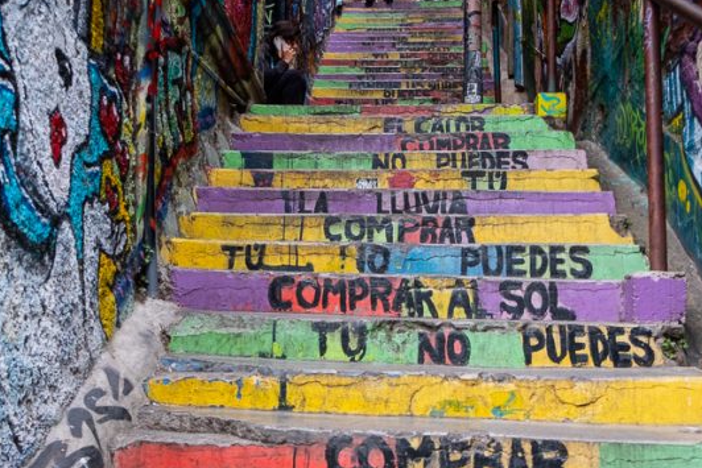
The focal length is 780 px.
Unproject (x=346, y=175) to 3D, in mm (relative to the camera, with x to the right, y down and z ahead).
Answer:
(-32, -319, 4315)

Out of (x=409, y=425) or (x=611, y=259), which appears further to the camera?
(x=611, y=259)

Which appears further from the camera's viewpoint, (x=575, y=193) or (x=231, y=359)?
(x=575, y=193)

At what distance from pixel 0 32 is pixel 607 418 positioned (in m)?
2.25

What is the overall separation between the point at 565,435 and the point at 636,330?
67 centimetres

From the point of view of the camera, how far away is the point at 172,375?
279 cm

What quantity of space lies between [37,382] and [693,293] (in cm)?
252

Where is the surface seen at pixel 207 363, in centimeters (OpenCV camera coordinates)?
(-54, 49, 291)

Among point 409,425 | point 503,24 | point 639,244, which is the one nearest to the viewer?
point 409,425

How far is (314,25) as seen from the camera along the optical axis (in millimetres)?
10331

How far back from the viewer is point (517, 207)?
392 centimetres

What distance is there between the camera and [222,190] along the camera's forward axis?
13.5 feet

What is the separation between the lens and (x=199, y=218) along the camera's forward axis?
388 cm

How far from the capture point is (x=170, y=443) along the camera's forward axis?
246 cm

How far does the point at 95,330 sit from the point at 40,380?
43cm

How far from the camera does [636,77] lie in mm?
4036

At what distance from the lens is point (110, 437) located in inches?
98.5

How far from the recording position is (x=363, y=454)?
2439 mm

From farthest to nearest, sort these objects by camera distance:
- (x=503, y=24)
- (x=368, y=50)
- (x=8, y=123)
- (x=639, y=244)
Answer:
(x=368, y=50) → (x=503, y=24) → (x=639, y=244) → (x=8, y=123)

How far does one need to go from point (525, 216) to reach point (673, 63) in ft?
3.13

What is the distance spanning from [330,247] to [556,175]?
54.1 inches

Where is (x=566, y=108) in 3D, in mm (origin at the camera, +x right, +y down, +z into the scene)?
(1387, -813, 5183)

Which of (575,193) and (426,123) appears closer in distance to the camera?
(575,193)
